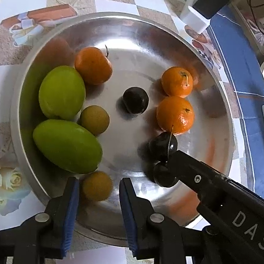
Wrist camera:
(1) How far does the small yellow-brown fruit near 96,186 lie from the point of view of this shot?
Solution: 14 cm
(2) What's the straight distance from the point at 146,154 over to the small yellow-brown fruit near 96,186?
Solution: 7 cm
(3) How far from the point at 121,127 is the point at 241,182?
Solution: 22 cm
(4) what is distance of the point at 121,127 to the camera
Solution: 18 cm
(5) Tell me the distance from the viewpoint to the point at 135,73.
Solution: 21 cm
(6) How far does the camera sit from the point at 67,6?
Solution: 19 cm
